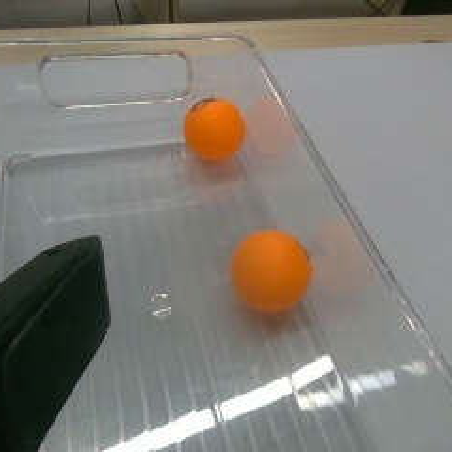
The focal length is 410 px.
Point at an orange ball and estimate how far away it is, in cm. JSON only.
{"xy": [270, 268], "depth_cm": 18.8}
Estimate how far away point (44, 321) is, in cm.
6.7
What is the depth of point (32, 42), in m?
0.205
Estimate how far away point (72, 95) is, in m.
0.306
